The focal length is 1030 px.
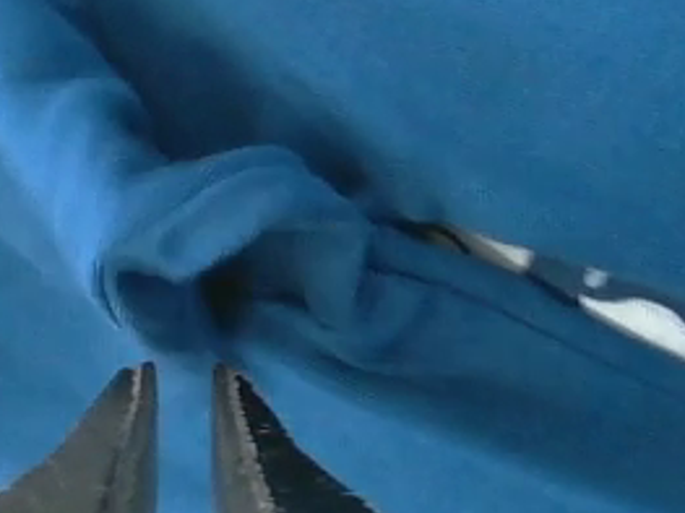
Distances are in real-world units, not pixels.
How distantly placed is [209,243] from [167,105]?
48mm

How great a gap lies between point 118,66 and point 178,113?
1.7 cm

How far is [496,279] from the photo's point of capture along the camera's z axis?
15.6cm

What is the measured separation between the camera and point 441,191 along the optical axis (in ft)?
0.509

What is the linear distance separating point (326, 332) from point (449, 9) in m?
0.054

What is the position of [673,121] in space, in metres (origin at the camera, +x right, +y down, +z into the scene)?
(0.040, -0.017, 0.133)

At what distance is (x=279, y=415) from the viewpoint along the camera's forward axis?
4.67 inches

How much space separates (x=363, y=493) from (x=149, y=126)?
0.322 feet

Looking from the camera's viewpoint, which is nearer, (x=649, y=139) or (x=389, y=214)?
(x=649, y=139)

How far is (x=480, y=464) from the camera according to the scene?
0.520 ft

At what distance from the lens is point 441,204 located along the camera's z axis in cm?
15.6

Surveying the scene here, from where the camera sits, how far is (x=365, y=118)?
16.0 centimetres

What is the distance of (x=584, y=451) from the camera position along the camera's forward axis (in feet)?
0.499

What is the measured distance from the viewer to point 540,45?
5.56 inches

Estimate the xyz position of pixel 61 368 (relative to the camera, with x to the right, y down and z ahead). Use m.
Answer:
(-0.067, 0.027, 0.237)

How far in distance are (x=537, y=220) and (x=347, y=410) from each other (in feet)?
0.150

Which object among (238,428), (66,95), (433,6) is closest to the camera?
(238,428)

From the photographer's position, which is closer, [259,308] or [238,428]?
[238,428]

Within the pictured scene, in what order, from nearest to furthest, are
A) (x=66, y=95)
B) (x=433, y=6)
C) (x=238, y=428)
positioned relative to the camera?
1. (x=238, y=428)
2. (x=433, y=6)
3. (x=66, y=95)

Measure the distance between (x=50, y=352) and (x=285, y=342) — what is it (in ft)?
0.290

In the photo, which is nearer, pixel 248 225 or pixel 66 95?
pixel 248 225

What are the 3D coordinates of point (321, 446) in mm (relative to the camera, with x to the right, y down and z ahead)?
(-4, 33, 178)

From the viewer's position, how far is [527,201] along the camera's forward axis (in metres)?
0.147
